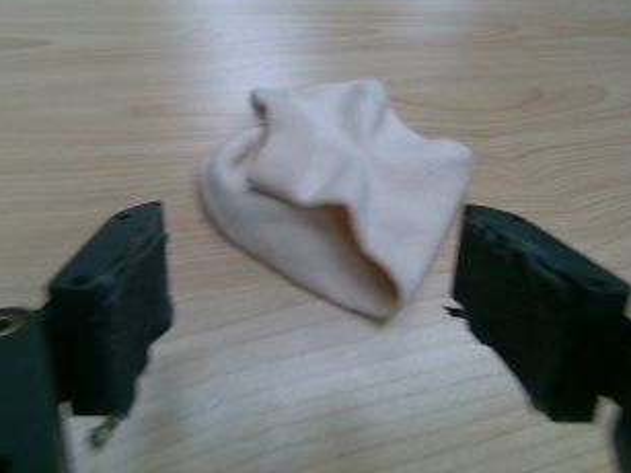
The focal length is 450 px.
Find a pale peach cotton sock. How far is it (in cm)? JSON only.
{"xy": [331, 190], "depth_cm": 15.9}
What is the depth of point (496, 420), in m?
0.135
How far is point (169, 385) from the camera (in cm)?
12.9
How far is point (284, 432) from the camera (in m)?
0.125
